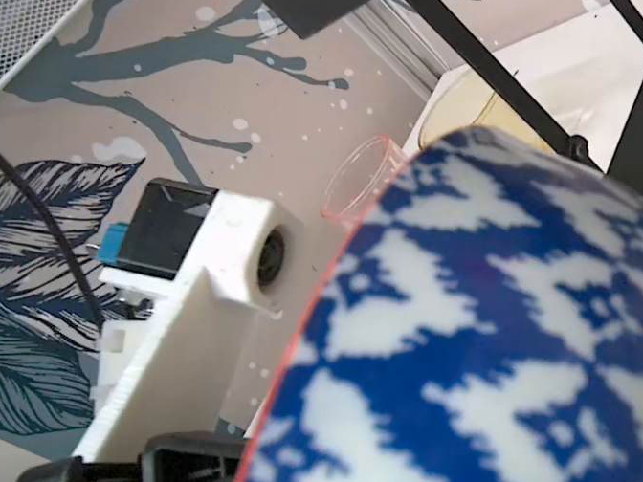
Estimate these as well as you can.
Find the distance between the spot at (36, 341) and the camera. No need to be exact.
68 cm

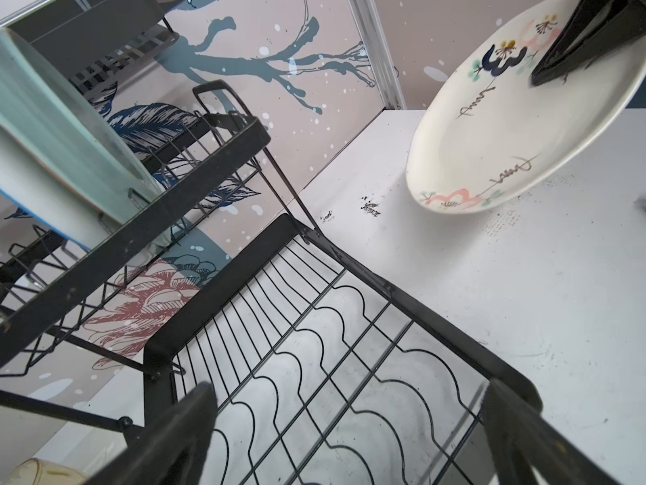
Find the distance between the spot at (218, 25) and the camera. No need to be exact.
51 cm

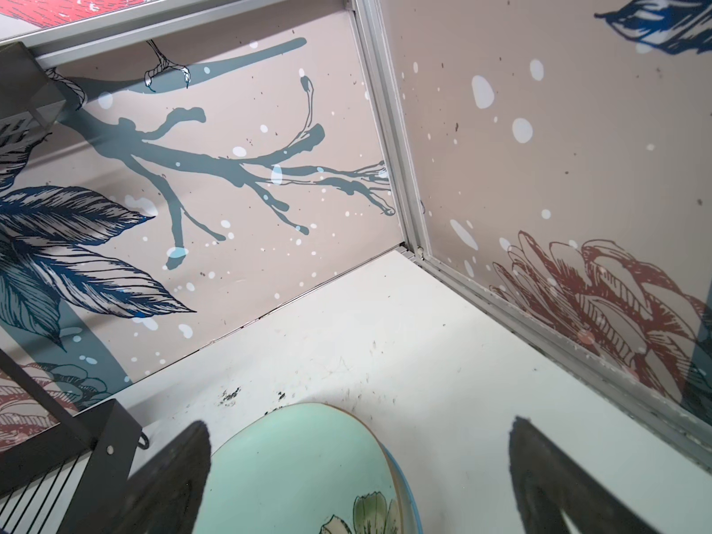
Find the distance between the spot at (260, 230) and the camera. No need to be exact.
53 cm

